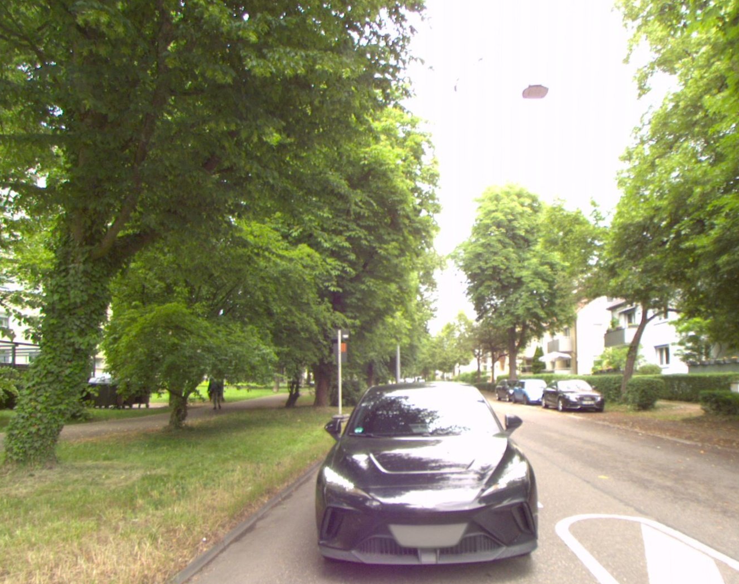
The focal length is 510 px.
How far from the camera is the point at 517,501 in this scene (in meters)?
3.54

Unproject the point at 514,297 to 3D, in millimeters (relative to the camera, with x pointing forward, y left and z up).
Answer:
(36841, -10741, -461)

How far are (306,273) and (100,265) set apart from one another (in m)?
7.92

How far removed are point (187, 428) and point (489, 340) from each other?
37.2 m

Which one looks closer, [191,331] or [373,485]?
[373,485]

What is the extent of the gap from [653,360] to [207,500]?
33.1 metres

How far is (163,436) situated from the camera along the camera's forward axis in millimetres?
13115

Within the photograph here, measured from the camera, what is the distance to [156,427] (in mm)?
15368

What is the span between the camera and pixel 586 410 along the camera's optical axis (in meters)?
19.8

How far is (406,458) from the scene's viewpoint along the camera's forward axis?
414 cm

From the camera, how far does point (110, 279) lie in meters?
7.06

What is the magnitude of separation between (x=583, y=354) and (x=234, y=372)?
135 feet

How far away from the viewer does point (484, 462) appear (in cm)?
417

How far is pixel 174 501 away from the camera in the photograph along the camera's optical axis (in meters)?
5.99

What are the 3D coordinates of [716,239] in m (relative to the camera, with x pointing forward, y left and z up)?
(9.87, -6.89, 1.03)

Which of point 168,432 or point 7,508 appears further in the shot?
point 168,432

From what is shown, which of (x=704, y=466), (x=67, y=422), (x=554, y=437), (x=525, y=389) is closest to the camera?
(x=67, y=422)

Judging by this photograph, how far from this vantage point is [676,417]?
1712 centimetres

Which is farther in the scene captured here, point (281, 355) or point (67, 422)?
point (281, 355)

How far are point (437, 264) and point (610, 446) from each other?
4229 cm

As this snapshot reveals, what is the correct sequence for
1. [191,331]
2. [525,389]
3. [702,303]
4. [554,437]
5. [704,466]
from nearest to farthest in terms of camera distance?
[704,466] < [191,331] < [554,437] < [702,303] < [525,389]

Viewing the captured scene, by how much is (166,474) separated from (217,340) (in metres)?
4.26

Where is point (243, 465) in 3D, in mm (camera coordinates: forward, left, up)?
(8415, 2091, -2925)
